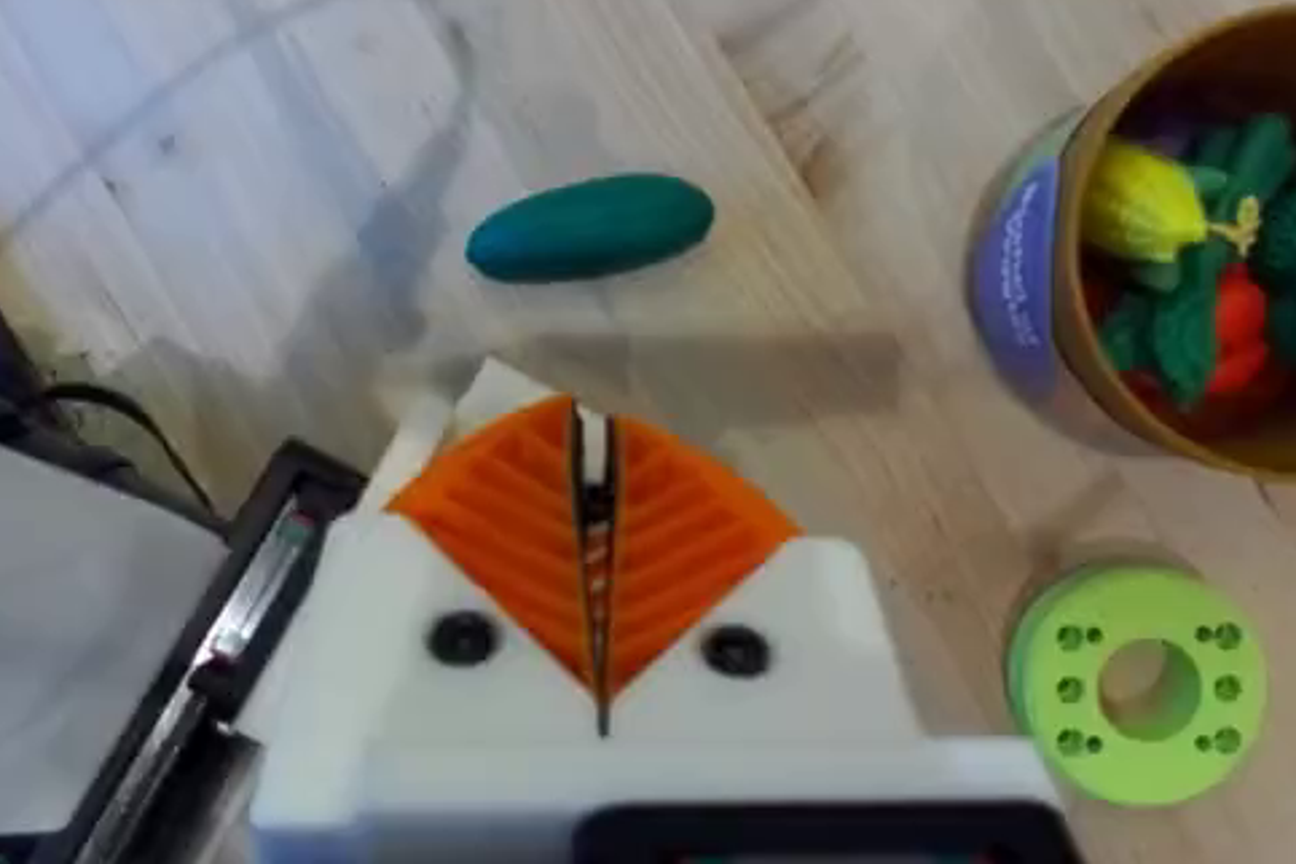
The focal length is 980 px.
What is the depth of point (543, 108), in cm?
37.6
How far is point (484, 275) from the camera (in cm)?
36.2
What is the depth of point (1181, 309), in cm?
28.3
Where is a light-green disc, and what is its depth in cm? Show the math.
Location: (1147, 755)
Endpoints: (1010, 685), (1265, 685)
Apparent span = 1265 - 1010 = 255 px
Actual span ≈ 9.1 cm
Distance = focal length * actual span / apparent span = 980 * 9.1 / 255 = 35.0 cm
